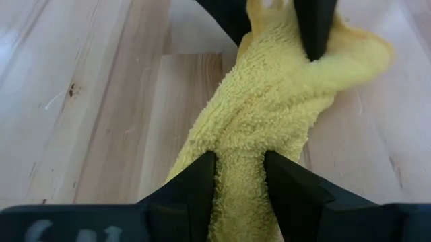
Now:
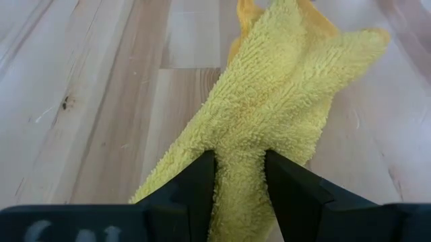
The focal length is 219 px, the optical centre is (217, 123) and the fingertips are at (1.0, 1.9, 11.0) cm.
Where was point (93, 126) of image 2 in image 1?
[99, 114]
